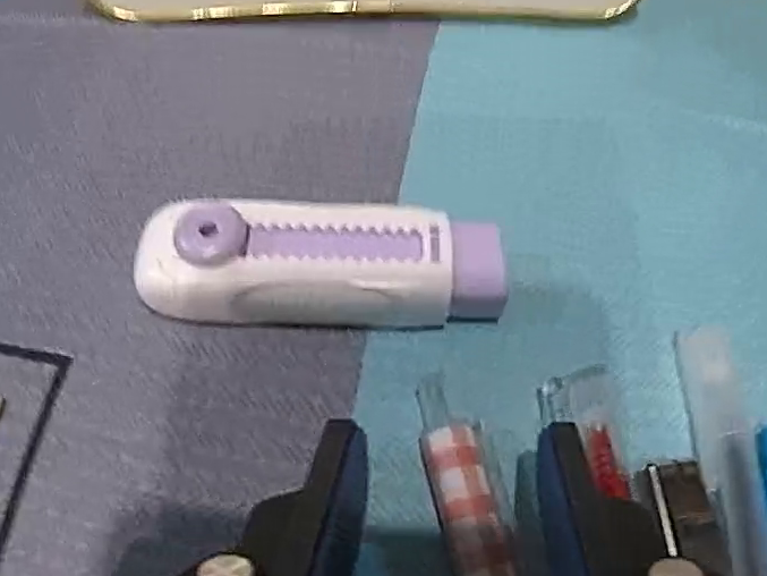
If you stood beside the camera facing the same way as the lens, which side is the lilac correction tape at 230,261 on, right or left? Left
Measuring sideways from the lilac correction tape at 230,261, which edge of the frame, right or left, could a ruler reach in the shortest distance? Left
